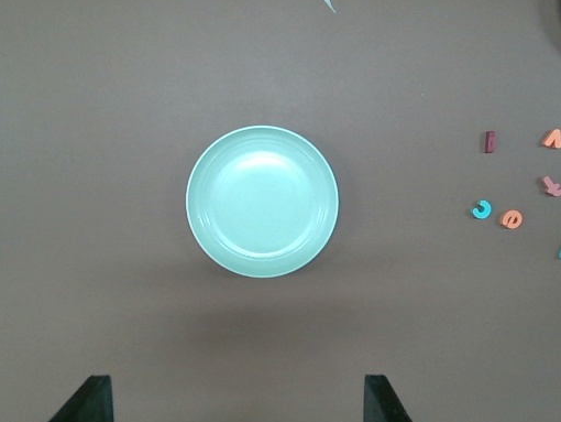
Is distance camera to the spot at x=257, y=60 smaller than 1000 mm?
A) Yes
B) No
A
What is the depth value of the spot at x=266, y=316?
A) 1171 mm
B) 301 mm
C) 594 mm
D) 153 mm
C
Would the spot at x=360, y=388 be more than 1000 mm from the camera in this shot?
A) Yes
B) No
B
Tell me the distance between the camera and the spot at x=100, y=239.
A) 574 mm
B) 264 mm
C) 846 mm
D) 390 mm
A
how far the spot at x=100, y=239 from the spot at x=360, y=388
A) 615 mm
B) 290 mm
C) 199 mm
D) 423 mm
D
